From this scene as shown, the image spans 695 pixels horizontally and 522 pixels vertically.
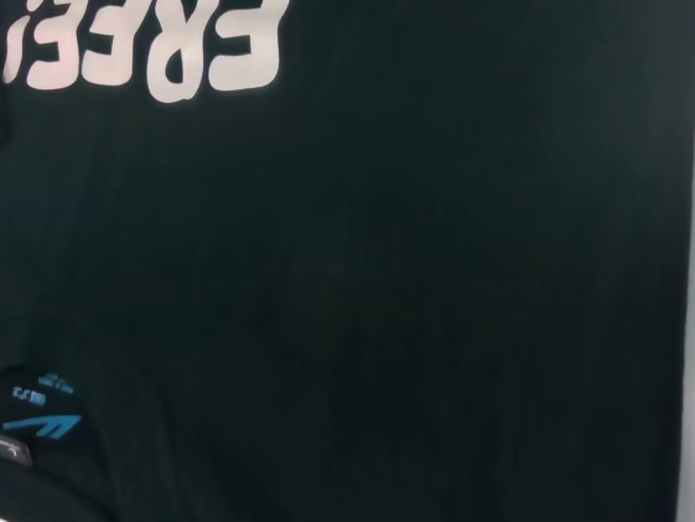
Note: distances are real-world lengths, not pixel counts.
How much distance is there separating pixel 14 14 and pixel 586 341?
31.8cm

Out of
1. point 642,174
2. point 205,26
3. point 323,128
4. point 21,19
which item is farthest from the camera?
point 21,19

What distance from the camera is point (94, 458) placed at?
0.923 ft

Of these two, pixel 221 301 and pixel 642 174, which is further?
pixel 221 301

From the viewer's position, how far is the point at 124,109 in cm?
31.5

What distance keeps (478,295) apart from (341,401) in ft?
0.180

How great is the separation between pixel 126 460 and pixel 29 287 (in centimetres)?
9.8

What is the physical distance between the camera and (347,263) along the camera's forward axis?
0.244 metres

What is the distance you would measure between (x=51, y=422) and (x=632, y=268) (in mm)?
224

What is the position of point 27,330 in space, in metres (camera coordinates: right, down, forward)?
(-0.135, 0.029, 0.318)

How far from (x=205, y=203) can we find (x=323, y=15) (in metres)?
0.081

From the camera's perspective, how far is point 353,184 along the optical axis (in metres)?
0.249

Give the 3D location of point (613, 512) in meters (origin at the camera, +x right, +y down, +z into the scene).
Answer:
(0.066, 0.063, 0.189)

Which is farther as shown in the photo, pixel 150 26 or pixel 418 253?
pixel 150 26

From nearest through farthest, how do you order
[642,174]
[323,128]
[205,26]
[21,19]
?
1. [642,174]
2. [323,128]
3. [205,26]
4. [21,19]

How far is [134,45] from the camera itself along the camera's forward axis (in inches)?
12.57

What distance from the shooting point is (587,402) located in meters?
0.198

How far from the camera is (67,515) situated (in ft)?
0.921

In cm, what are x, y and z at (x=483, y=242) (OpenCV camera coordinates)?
(4.0, -0.5, 22.1)

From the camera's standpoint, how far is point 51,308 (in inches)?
12.35

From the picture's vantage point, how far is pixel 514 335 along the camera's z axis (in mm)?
211

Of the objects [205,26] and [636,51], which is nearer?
[636,51]

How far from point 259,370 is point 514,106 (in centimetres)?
11.8
